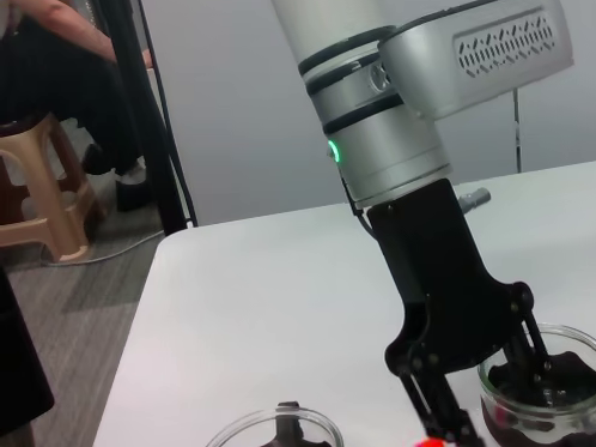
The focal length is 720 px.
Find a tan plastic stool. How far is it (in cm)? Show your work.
Location: (56, 228)
Edge pixels: (52, 118), (52, 257)
Size in the image = 257 - 118 = 139 px
Physical size ≈ 41.7 cm
Depth = focal length · physical size / size in the image = 720 · 41.7 / 139 = 216.0 cm
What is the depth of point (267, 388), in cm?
48.5
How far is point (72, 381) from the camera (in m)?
1.71
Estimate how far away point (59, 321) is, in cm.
194.0
